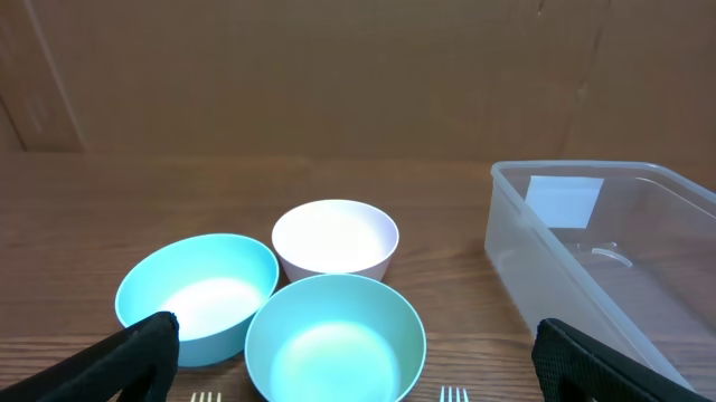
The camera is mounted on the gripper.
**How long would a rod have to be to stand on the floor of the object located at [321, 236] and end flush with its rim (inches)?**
2

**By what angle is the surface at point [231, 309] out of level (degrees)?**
1

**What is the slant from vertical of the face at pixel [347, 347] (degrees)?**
86

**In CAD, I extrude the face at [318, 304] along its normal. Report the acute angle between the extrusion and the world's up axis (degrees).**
72

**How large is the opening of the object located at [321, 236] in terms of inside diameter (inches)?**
4

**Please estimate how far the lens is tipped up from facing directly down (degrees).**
60

